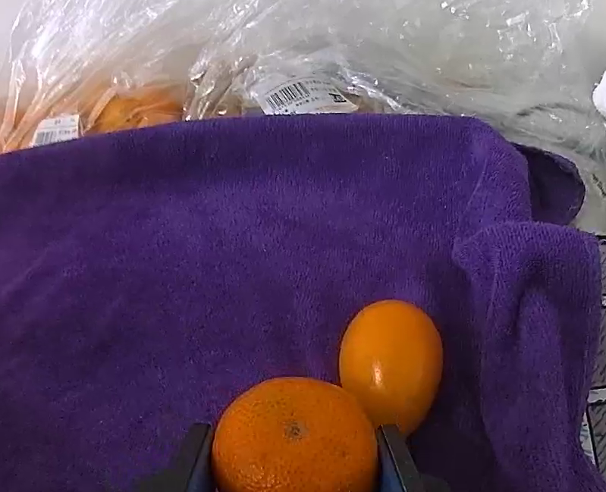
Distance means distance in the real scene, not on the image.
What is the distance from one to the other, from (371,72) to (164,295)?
161 millimetres

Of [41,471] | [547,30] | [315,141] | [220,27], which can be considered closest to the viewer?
[41,471]

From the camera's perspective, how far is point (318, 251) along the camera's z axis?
0.196 m

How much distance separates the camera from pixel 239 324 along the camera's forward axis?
171mm

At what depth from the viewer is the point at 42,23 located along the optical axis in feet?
0.976

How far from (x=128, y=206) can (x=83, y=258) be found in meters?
0.042

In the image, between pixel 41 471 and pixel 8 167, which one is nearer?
pixel 41 471

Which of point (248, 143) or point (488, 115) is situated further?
point (488, 115)

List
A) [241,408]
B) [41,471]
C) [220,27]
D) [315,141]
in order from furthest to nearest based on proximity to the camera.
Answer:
[220,27], [315,141], [41,471], [241,408]

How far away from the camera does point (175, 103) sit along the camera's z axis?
0.302 m

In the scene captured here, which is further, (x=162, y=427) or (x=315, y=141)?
(x=315, y=141)

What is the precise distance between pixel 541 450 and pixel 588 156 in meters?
0.199

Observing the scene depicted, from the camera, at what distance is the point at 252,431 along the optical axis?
97 millimetres

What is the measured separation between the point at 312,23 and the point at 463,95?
0.342 feet

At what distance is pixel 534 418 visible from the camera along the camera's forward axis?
0.103 metres

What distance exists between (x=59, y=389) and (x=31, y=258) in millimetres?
99

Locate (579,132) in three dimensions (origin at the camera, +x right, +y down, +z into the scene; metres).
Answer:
(0.166, -0.075, 0.243)

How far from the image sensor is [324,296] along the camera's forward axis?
17.6 centimetres

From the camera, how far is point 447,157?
0.683ft

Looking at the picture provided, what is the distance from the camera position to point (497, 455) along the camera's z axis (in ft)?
0.357

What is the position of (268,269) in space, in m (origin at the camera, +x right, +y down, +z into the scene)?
(-0.014, 0.010, 0.191)

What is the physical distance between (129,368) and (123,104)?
20.0 centimetres

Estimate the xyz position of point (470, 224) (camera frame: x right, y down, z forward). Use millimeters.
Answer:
(66, -10, 176)
